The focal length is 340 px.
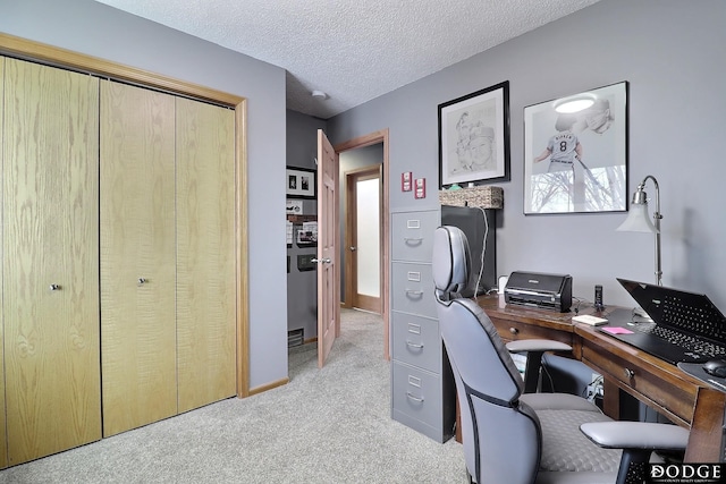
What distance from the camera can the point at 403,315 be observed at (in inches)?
87.0

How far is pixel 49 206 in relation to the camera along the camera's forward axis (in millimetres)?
1868

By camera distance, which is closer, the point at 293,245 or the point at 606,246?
the point at 606,246

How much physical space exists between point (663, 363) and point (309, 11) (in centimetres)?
239

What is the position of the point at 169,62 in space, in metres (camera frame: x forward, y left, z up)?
(2.24, 1.27, 1.18)

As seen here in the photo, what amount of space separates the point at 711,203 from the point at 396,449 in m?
2.06

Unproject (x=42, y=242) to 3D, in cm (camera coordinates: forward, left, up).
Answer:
(185, 174, 0)

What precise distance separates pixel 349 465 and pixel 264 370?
3.77 feet

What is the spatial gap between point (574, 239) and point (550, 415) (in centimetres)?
123

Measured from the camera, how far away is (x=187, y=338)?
236 centimetres

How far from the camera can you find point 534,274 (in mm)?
1939

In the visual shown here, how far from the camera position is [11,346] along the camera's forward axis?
1.77 metres

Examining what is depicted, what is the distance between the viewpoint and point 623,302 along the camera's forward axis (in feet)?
6.36

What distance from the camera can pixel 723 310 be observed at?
5.44 ft

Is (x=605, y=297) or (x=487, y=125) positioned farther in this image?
(x=487, y=125)

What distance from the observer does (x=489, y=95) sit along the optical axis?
2514 millimetres

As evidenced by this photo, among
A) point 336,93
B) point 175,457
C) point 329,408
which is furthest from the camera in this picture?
point 336,93

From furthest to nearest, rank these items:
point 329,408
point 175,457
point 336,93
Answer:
point 336,93 → point 329,408 → point 175,457

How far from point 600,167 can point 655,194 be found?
1.01 ft

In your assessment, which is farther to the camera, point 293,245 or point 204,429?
point 293,245

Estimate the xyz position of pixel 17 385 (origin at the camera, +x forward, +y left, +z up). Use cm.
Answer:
(179, 181, -76)

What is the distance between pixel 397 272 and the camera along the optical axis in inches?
88.4

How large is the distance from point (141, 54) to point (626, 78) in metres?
2.89
